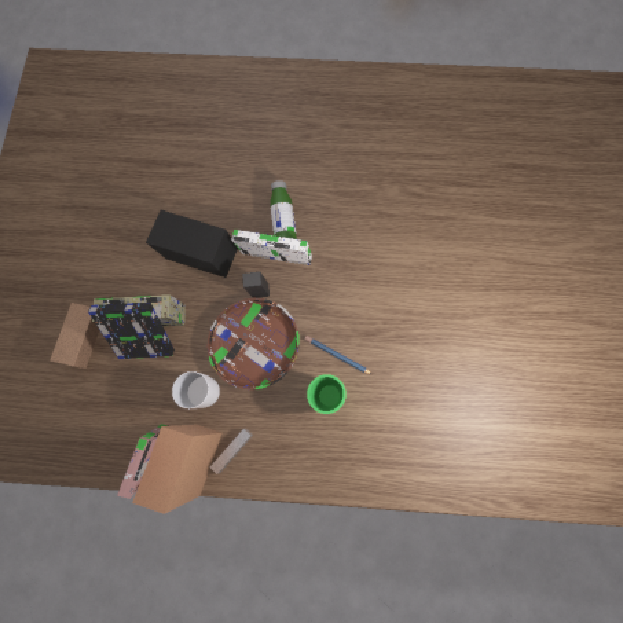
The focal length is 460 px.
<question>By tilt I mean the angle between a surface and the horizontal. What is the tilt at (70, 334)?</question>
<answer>0°</answer>
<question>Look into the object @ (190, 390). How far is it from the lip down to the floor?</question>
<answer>0.06 meters</answer>
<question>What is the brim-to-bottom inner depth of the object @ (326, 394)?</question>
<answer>0.08 meters</answer>
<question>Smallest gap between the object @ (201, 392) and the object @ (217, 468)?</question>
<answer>0.07 meters</answer>
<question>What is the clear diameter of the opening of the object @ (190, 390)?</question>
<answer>0.06 meters</answer>
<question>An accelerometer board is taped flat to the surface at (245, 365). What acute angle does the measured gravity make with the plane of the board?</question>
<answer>90°</answer>
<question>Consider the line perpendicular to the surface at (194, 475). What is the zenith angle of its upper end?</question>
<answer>90°</answer>
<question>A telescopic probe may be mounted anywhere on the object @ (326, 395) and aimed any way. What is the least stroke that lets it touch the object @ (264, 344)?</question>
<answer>0.06 meters</answer>
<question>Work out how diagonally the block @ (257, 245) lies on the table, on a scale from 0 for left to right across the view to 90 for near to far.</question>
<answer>11°</answer>
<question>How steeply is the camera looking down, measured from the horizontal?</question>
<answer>76°</answer>
